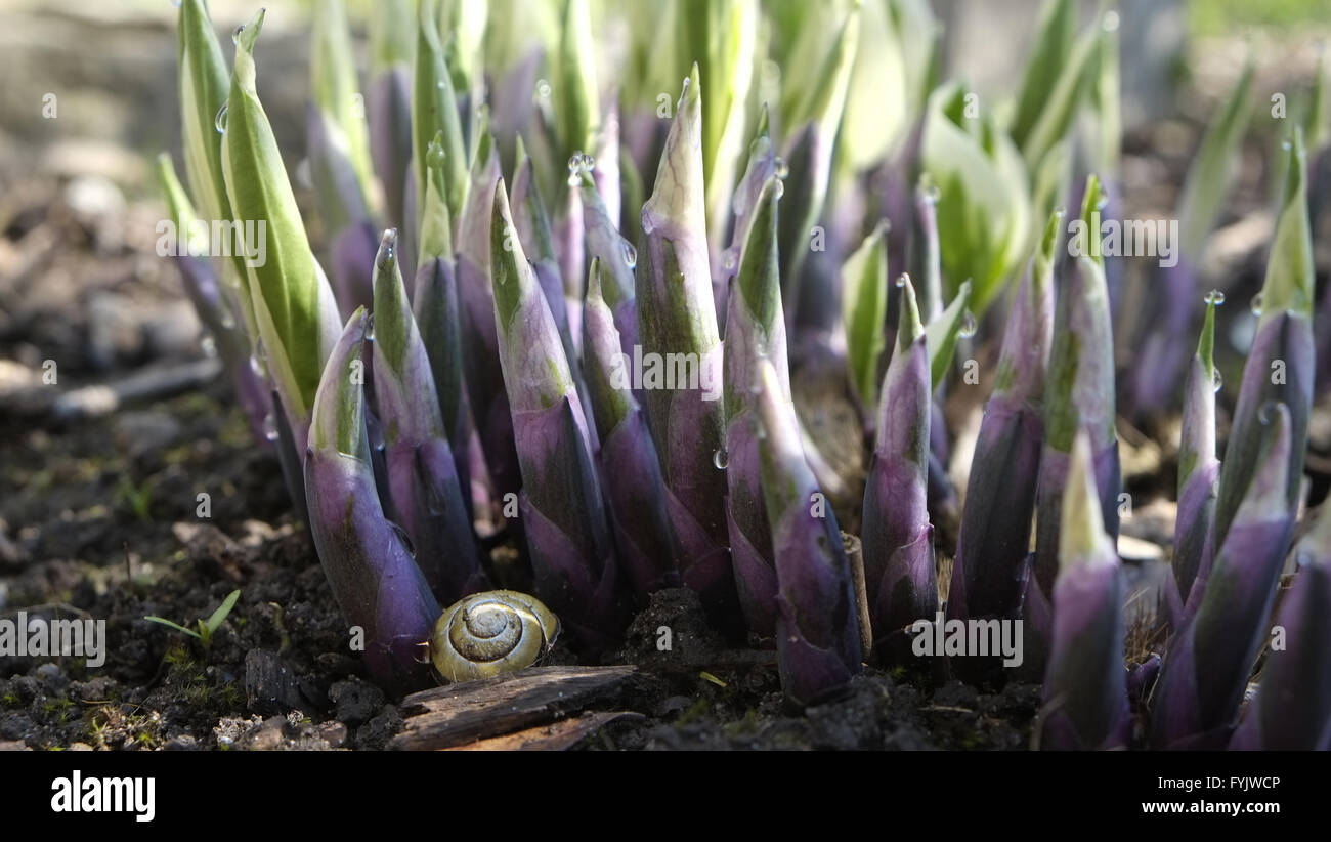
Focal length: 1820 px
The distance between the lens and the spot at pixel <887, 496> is 29.5 cm.
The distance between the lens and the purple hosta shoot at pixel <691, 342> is 29.3 cm.
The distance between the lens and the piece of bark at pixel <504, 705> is 29.3 cm.
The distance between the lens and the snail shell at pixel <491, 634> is 30.1 cm.
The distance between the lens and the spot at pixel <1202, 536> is 29.5 cm.
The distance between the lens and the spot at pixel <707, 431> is 29.8 cm.
